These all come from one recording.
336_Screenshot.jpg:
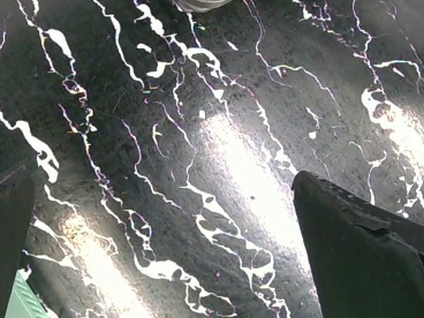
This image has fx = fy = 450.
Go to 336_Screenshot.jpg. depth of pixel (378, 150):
38 cm
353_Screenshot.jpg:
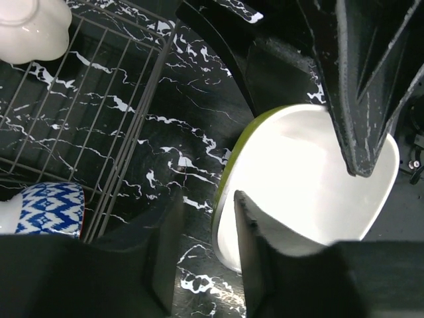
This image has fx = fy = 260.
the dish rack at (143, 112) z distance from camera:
34 cm
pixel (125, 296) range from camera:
6 cm
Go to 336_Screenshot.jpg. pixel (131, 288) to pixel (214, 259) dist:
7 cm
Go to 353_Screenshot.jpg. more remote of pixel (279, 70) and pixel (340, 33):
pixel (279, 70)
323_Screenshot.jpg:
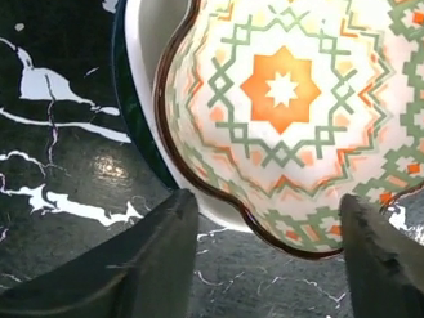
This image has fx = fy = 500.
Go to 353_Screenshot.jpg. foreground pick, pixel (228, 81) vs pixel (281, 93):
pixel (281, 93)
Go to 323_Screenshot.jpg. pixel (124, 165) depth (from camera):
22 cm
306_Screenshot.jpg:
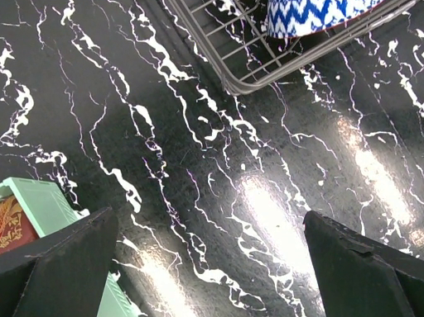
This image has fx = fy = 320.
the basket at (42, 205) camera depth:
27 cm
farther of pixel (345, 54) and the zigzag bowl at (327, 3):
pixel (345, 54)
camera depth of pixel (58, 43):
36 cm
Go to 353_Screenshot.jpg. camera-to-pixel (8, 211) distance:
21 cm
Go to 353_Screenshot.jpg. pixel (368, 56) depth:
11 cm
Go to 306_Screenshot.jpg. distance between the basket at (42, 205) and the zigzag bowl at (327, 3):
29 cm
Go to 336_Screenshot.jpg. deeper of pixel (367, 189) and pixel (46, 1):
pixel (367, 189)
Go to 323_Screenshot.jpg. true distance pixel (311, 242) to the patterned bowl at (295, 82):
5 cm
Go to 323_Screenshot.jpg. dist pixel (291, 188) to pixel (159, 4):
7 cm
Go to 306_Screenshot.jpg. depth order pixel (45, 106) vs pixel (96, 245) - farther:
pixel (45, 106)
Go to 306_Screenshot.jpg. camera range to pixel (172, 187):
35 cm
